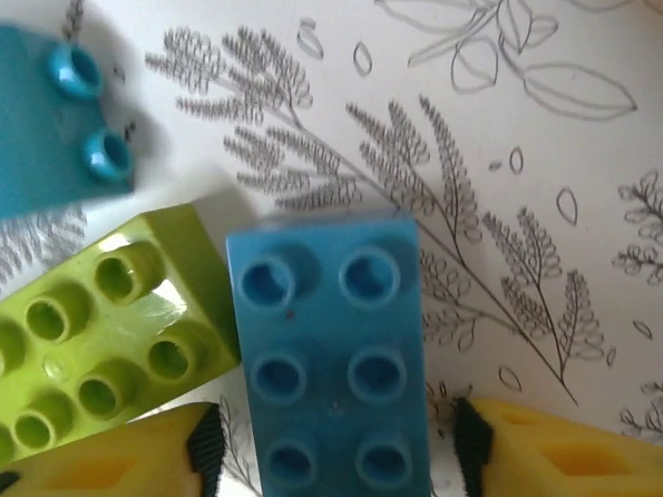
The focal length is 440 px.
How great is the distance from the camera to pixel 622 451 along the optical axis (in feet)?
0.213

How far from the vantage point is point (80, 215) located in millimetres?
95

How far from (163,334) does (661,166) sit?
3.73 inches

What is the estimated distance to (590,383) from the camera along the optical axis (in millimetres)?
88

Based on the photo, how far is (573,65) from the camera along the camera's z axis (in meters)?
0.077

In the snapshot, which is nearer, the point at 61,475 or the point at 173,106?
the point at 61,475

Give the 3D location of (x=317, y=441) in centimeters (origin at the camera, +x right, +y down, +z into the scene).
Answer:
(-0.3, 3.4, 7.5)

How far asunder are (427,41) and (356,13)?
14 millimetres

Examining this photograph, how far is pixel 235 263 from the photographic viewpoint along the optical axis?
0.071 meters

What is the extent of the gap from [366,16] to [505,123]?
32 millimetres

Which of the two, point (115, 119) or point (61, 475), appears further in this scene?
point (115, 119)

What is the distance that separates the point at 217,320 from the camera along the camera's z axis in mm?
79

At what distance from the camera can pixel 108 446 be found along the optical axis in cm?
7.1

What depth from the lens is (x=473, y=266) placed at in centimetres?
8.7

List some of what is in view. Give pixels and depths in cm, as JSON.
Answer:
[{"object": "blue brick", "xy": [331, 366], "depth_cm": 7.3}, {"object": "lime green brick", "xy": [86, 344], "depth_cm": 7.9}]

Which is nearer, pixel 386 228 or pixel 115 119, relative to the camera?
pixel 386 228

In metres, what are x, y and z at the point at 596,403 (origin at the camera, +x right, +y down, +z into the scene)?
(0.055, 0.032, 0.089)

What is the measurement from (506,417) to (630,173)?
51mm
